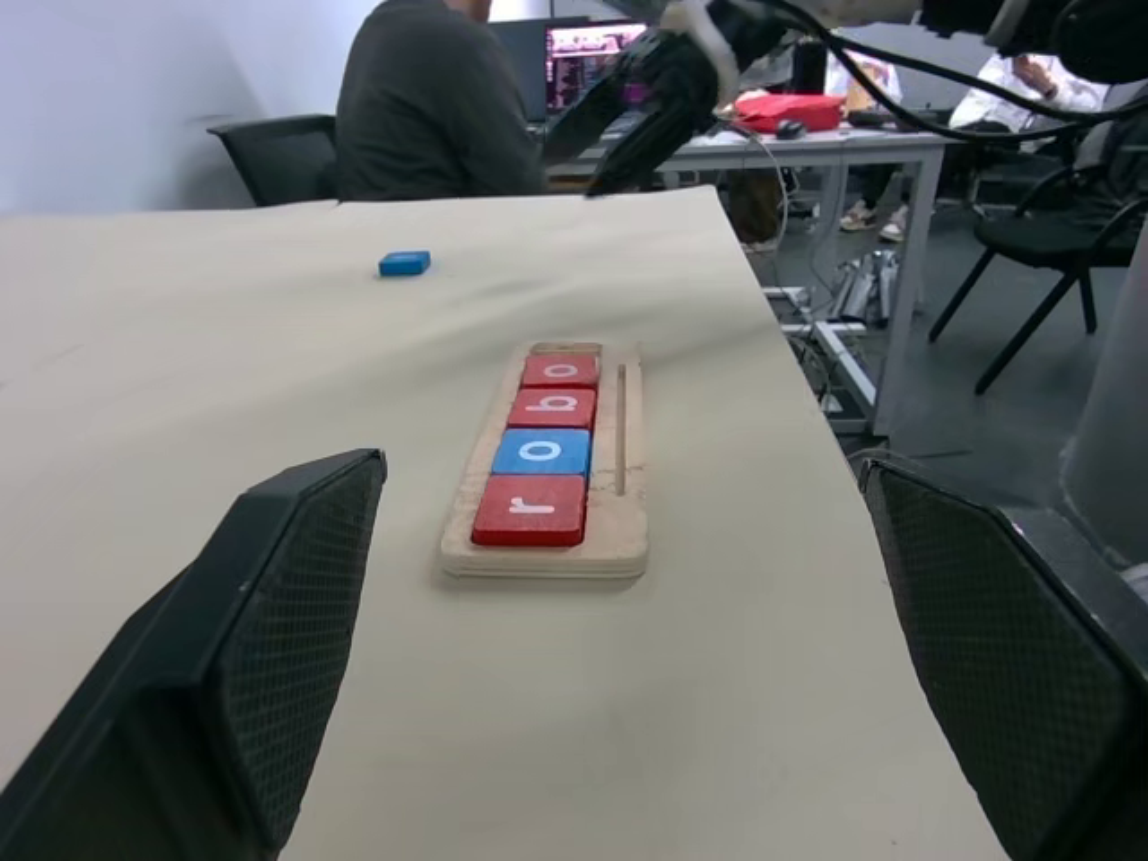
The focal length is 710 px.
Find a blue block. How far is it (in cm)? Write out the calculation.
Location: (528, 452)
Opposite edges: (497, 452), (589, 452)
Span in the image = 589 - 497 = 92 px
Physical span ≈ 3.0 cm
Distance = focal length × physical span / span in the image = 710 × 3.0 / 92 = 23.2 cm
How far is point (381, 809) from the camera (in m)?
0.12
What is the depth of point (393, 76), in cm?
101.3
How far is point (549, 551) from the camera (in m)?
0.19
